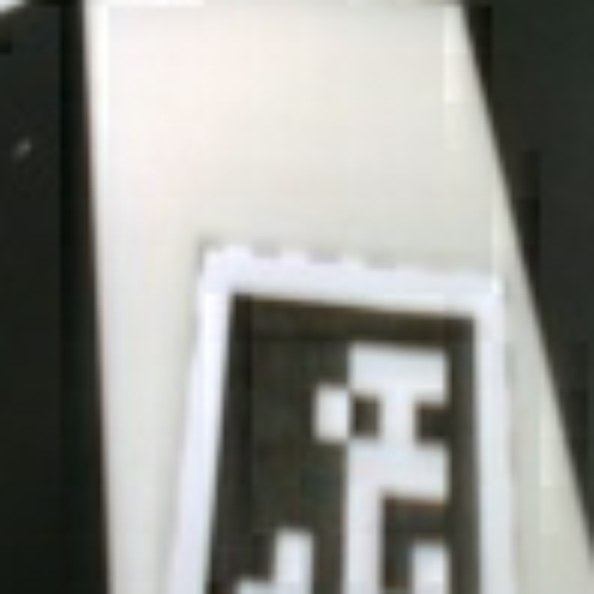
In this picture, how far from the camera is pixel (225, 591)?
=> 67 millimetres
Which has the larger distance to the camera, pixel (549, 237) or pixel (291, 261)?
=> pixel (549, 237)
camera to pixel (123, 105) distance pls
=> 84 millimetres
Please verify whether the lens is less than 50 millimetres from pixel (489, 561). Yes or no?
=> no
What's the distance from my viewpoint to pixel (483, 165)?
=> 82 millimetres
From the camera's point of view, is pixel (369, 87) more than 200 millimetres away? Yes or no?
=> no
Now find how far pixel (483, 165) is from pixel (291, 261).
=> 18 millimetres
